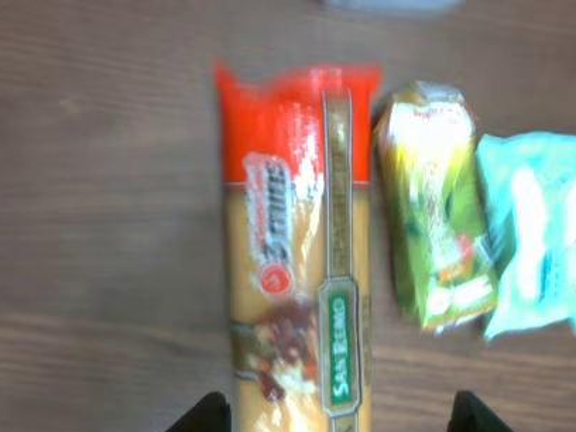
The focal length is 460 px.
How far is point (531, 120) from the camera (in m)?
0.306
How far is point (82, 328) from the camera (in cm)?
26.6
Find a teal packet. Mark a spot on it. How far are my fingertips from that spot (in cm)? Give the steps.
Where the fingertips would meet: pixel (328, 417), depth ~ 9.5 cm
Teal packet: pixel (535, 163), depth ~ 27.7 cm
Ahead = object depth - fingertip depth = 27.7 - 9.5 = 18.2 cm
Right of the fingertips ~ 12.4 cm
Down from the fingertips ~ -9.0 cm
Straight-line distance = sqrt(ahead**2 + right**2 + down**2) = sqrt(18.2**2 + 12.4**2 + (-9.0)**2) = 23.8 cm
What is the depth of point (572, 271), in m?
0.286
